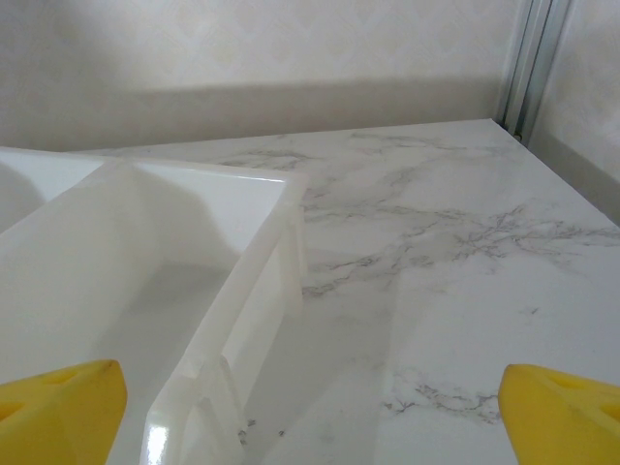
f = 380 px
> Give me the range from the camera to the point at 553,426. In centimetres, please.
7 centimetres
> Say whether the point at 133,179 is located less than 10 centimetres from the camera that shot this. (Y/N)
N
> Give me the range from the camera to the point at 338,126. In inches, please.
19 inches
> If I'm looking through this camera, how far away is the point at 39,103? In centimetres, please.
44 centimetres
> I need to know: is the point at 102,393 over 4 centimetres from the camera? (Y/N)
Y
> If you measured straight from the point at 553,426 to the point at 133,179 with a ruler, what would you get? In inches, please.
9 inches
